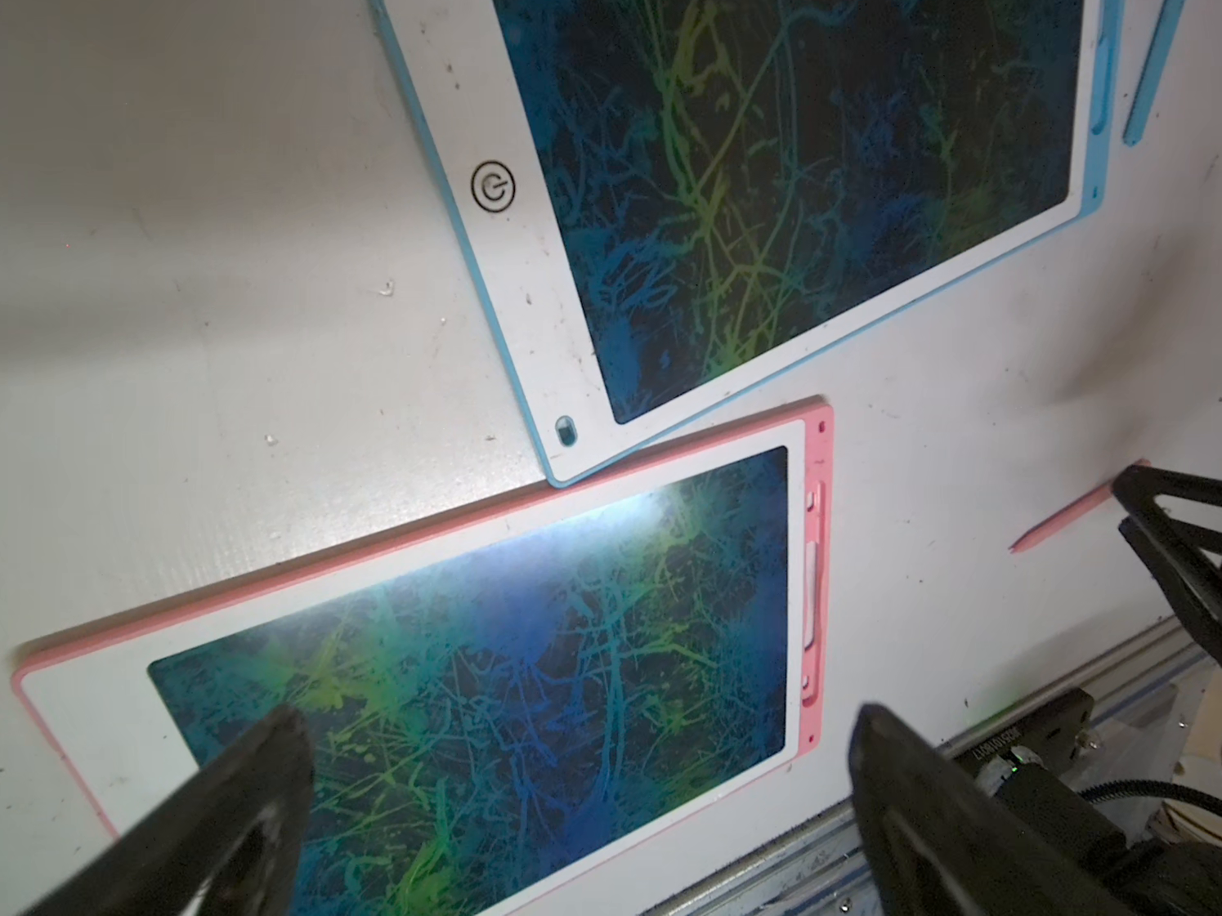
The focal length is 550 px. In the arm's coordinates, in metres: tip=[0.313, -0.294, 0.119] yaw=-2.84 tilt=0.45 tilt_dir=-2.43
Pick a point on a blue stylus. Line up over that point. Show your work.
Blue stylus: pixel (1142, 110)
Going straight down, the gripper lands at: (456, 495)
Offset right in the picture ≈ 0.324 m
Offset up in the picture ≈ 0.131 m
Picture right, in the arm's axes = (cos(yaw), sin(yaw)) = (cos(-2.84), sin(-2.84)) = (-0.955, -0.297)
Picture up, in the arm's axes = (-sin(yaw), cos(yaw)) = (0.297, -0.955)
Move = offset right × picture right + offset up × picture up = 0.324 × (-0.955, -0.297) + 0.131 × (0.297, -0.955) = (-0.271, -0.221) m
Target = tip + move = (0.313, -0.294) + (-0.271, -0.221) = (0.042, -0.515) m
Distance to move = √((-0.271)² + (-0.221)²) = 0.350 m
Lined up before the move (within 0.02 m)? 0.350 ≥ 0.02, so no
